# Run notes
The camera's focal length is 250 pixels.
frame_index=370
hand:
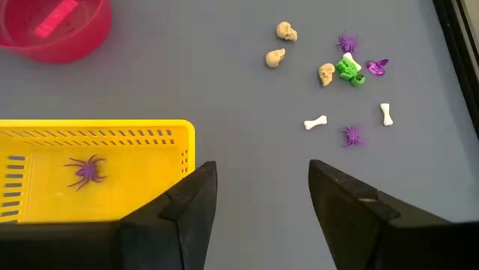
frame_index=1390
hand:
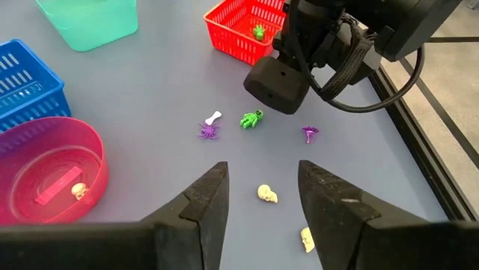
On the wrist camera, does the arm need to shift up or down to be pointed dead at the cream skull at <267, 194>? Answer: Down
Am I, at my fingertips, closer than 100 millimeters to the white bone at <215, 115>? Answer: No
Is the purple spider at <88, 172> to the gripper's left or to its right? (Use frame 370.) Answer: Left
